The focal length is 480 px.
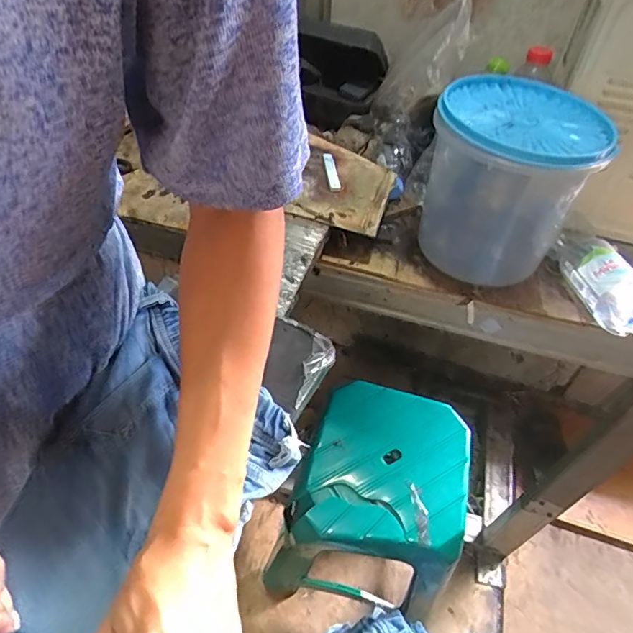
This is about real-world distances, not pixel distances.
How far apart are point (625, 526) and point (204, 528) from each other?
4.339ft

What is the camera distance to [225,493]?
0.350 m

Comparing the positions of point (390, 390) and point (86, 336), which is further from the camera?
point (390, 390)

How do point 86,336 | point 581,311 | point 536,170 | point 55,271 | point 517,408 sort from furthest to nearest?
point 517,408 → point 581,311 → point 536,170 → point 86,336 → point 55,271

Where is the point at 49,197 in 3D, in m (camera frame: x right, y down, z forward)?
(-0.146, -0.065, 0.262)

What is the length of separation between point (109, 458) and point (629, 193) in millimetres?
702

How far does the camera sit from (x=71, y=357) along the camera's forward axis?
391 millimetres

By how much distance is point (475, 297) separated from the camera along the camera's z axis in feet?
2.046

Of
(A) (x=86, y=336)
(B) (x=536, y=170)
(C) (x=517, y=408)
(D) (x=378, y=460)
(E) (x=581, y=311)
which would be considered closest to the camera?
(A) (x=86, y=336)

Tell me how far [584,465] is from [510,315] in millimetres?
384

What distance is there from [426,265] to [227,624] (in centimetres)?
47.8

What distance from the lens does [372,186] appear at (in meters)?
0.677

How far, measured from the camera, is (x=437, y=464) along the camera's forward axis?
864 millimetres

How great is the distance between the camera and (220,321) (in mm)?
351

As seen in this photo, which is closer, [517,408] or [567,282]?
[567,282]

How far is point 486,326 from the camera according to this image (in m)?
0.661

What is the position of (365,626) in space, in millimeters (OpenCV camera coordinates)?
(81, 511, 802)

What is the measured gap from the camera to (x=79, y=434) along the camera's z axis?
1.306ft

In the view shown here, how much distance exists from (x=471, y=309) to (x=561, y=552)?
3.039ft

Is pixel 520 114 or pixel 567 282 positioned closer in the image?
pixel 520 114

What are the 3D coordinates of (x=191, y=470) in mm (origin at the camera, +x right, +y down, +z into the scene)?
(-88, 108, 340)

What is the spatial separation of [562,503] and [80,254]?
1.003 m

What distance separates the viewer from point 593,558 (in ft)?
3.981
